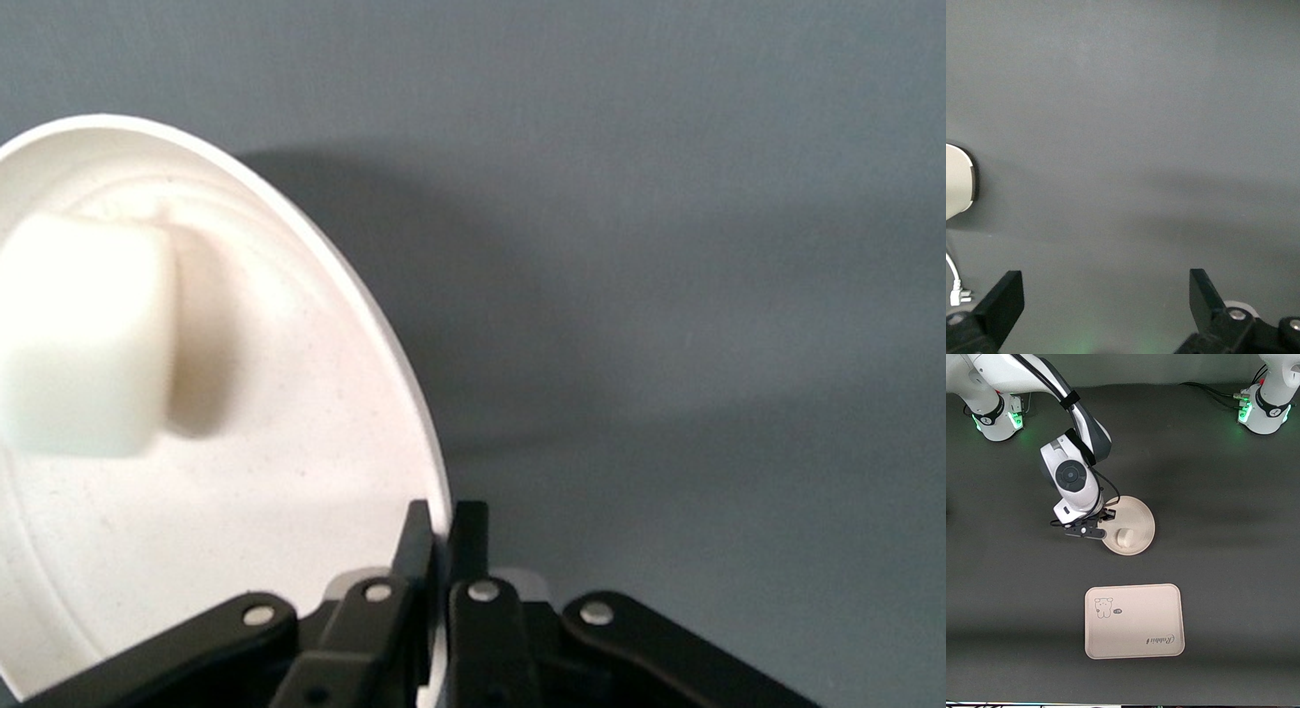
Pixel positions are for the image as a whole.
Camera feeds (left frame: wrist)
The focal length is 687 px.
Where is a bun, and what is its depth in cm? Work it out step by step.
Position in the image: (80, 340)
Endpoints: (70, 456), (88, 218)
Span in the image = √((88 - 70)² + (456 - 218)²) = 239 px
Physical span ≈ 6.9 cm
Depth = focal length × physical span / span in the image = 687 × 6.9 / 239 = 19.8 cm
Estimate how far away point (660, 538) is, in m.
0.260
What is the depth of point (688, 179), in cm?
22.6
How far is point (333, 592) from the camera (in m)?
0.135
